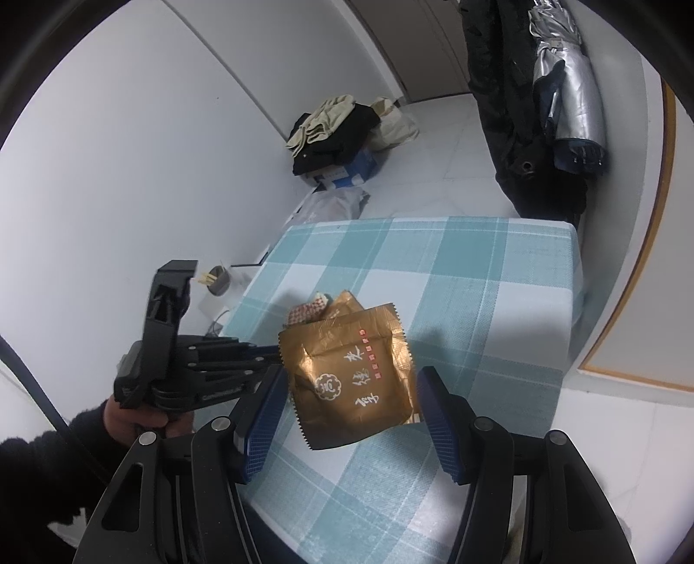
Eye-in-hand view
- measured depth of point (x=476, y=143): 106cm.
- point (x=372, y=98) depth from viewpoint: 166cm.
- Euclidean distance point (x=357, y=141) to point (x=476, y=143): 59cm.
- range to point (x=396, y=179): 118cm.
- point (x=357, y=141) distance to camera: 106cm.
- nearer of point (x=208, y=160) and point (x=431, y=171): Point (x=208, y=160).
